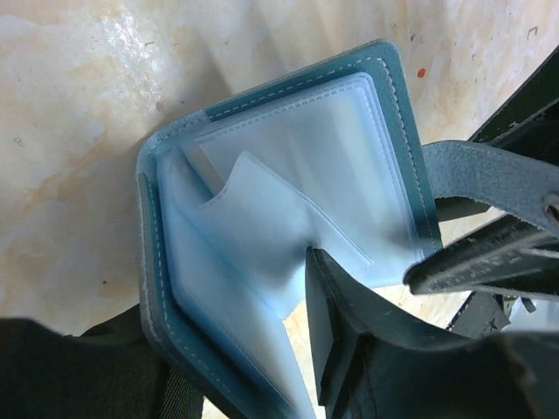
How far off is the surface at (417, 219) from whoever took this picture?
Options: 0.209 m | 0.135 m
0.135 m
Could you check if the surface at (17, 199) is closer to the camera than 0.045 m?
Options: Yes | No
No
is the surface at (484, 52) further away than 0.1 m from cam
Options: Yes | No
Yes
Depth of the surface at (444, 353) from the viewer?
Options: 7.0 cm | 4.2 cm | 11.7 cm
4.2 cm
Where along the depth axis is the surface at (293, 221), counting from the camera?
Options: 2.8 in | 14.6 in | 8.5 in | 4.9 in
4.9 in
